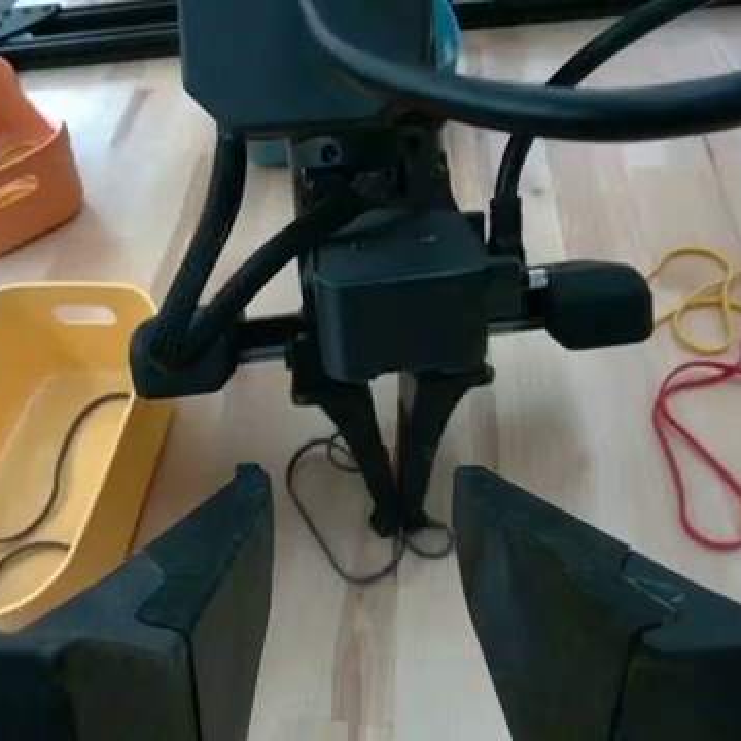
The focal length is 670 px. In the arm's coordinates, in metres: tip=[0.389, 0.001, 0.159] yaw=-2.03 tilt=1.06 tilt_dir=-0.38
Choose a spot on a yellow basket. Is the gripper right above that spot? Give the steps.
Yellow basket: pixel (44, 330)
Where the gripper would land: (395, 733)
Gap right in the picture ≈ -0.159 m
Gap up in the picture ≈ 0.177 m
Picture right, in the arm's axes = (cos(yaw), sin(yaw)) = (cos(-2.03), sin(-2.03)) = (-0.443, -0.896)
Picture up, in the arm's axes = (-sin(yaw), cos(yaw)) = (0.896, -0.443)
Move = gap right × picture right + gap up × picture up = -0.159 × (-0.443, -0.896) + 0.177 × (0.896, -0.443) = (0.229, 0.064) m
New position = tip + move = (0.389, 0.001) + (0.229, 0.064) = (0.618, 0.065) m
Length of the move = √(0.229² + 0.064²) = 0.238 m
Lined up (within 0.02 m)? 0.238 ≥ 0.02, so no
